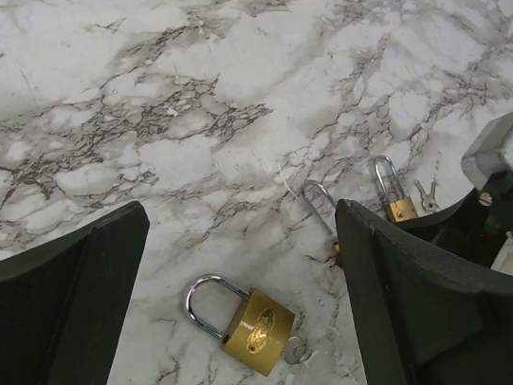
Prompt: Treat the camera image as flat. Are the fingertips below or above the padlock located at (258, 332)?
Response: The fingertips appear above the padlock located at (258, 332) in the camera image.

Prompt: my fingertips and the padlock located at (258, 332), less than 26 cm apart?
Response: Yep

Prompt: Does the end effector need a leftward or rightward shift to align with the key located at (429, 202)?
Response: Right.

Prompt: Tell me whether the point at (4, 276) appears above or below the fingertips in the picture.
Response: The point at (4, 276) appears below the fingertips in the picture.

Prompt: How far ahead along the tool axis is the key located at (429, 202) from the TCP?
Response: 13.2 cm along the approach axis.

